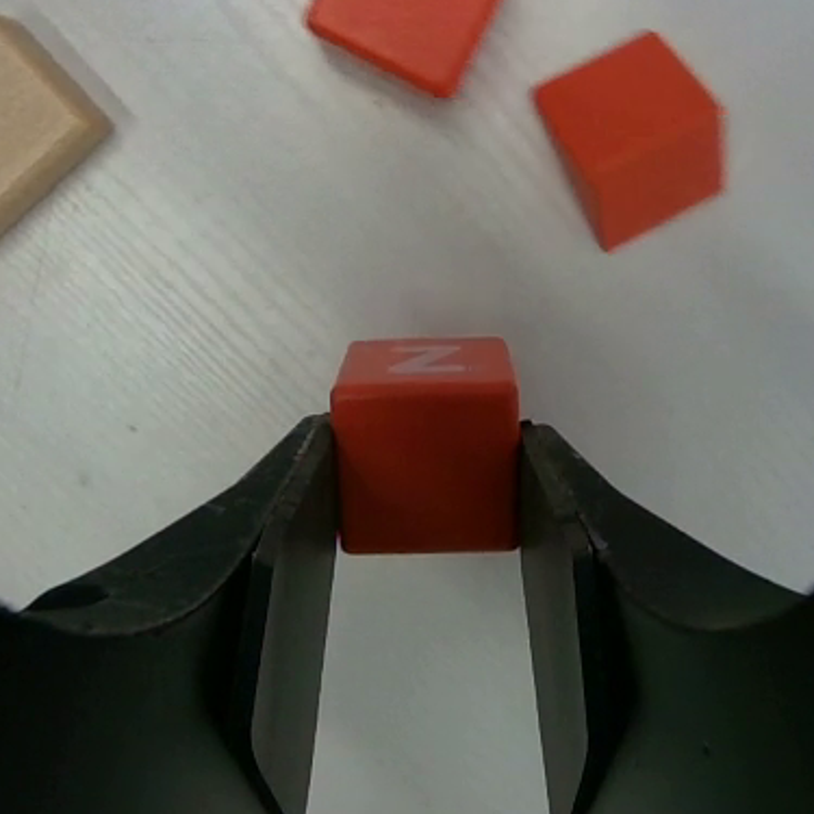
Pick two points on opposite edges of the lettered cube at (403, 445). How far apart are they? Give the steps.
Physical size ≈ 2.8 cm
Opposite edges: (338, 447), (520, 444)
Size in the image = sqrt((520 - 338)^2 + (447 - 444)^2) = 182 px
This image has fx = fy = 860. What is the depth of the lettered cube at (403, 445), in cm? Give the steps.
Depth = focal length * physical size / size in the image = 860 * 2.8 / 182 = 13.2 cm
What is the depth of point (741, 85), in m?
0.181
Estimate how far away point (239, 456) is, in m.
0.193
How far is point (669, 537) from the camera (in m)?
0.091
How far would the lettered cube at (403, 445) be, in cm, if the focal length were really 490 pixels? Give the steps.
Depth = focal length * physical size / size in the image = 490 * 2.8 / 182 = 7.5 cm
